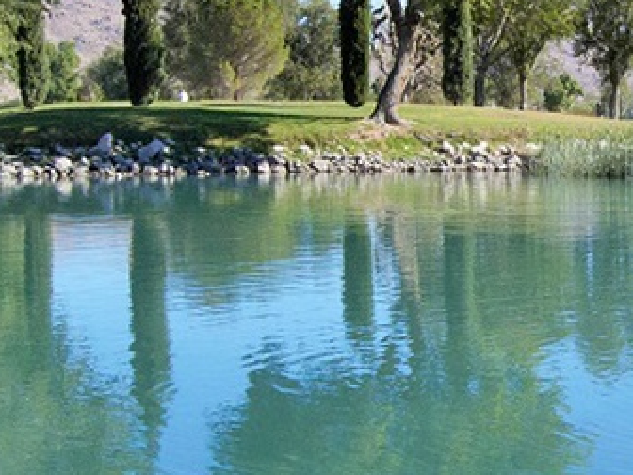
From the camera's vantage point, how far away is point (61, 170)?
1145 inches

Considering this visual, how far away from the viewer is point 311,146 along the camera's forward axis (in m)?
32.3

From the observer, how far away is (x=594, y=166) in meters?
27.0

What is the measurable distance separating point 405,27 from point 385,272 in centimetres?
2185

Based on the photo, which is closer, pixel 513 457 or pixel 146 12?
pixel 513 457

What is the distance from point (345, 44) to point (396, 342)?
33749mm

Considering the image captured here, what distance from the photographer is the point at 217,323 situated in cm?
936

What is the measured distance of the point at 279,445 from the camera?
6252 millimetres

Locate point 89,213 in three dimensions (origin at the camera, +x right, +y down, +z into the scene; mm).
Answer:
(-3011, -327, 19030)

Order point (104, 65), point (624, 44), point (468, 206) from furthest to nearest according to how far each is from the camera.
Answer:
point (104, 65) > point (624, 44) > point (468, 206)

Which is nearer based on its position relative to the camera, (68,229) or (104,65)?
(68,229)

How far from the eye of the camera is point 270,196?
22.5 meters

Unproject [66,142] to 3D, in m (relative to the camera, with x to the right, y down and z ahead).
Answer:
(-5.56, -2.15, 31.84)

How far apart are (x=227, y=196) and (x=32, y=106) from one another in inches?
779

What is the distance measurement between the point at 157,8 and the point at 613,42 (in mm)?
20557

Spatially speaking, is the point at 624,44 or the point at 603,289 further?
the point at 624,44

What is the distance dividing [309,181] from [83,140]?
7020mm

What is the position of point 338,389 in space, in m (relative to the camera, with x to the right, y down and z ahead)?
(0.12, 0.78, 7.31)

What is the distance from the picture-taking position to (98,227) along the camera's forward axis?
55.4ft

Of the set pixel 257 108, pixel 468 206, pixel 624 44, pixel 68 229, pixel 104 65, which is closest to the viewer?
pixel 68 229

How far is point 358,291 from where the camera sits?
10.9 m

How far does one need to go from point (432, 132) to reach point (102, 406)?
1072 inches

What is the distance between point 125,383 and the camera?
7600 mm
